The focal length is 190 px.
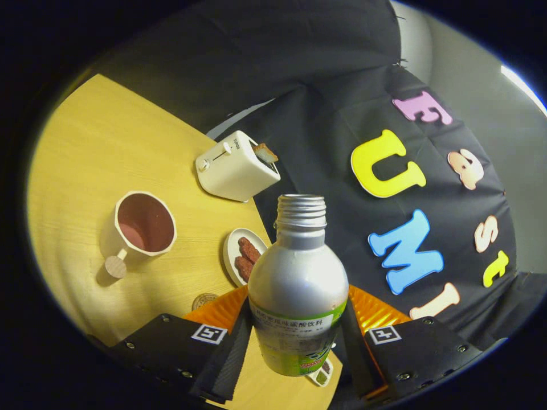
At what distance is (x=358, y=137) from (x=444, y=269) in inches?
31.35

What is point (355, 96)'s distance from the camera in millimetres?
769

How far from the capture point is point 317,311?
0.081 meters

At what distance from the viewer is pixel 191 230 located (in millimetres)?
347

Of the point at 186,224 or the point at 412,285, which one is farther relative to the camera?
the point at 412,285

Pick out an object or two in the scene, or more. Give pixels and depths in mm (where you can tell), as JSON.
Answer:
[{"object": "small round coaster", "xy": [204, 299]}, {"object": "silver metal bottle", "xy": [298, 279], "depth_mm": 86}, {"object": "white cup", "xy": [143, 224], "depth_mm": 218}, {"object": "small white plate", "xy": [233, 253], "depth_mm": 396}, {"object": "wooden table", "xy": [86, 153]}, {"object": "white toaster", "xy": [235, 166], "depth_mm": 438}]

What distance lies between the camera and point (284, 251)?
0.096m

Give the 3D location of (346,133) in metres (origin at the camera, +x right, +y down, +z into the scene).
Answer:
(0.322, -0.382, 0.750)

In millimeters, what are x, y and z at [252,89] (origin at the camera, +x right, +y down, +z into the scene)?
(-136, -680, 780)

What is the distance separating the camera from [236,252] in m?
0.407

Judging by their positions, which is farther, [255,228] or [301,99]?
[301,99]

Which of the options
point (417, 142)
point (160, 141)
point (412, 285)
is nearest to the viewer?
point (160, 141)

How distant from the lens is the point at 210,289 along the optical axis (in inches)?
11.33

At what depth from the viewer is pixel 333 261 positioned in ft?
0.313

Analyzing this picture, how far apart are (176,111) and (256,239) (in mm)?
821

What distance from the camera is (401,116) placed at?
677mm

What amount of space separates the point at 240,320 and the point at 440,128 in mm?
1153

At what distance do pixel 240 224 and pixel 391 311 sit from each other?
1.514 ft
